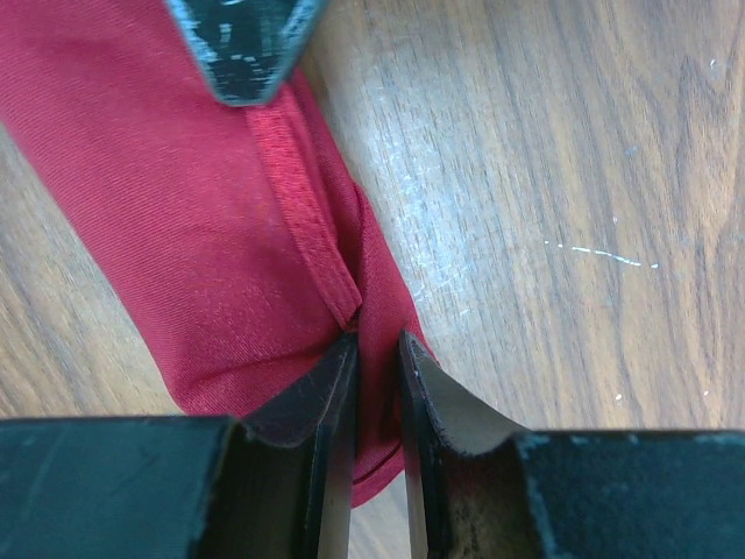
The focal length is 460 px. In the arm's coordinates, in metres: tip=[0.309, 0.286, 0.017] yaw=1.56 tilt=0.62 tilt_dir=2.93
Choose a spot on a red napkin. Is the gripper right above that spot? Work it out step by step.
Red napkin: pixel (226, 221)
Going straight down, the gripper lands at: (377, 341)
Gap right in the picture ≈ -0.042 m
Gap up in the picture ≈ 0.041 m
Picture right, in the arm's axes = (cos(yaw), sin(yaw)) = (cos(1.56), sin(1.56)) = (0.011, 1.000)
Picture up, in the arm's axes = (-sin(yaw), cos(yaw)) = (-1.000, 0.011)
Move = gap right × picture right + gap up × picture up = -0.042 × (0.011, 1.000) + 0.041 × (-1.000, 0.011) = (-0.041, -0.042) m
New position = tip + move = (0.309, 0.286) + (-0.041, -0.042) = (0.268, 0.244) m
Distance to move = √((-0.041)² + (-0.042)²) = 0.059 m
Lined up (within 0.02 m)? 0.059 ≥ 0.02, so no
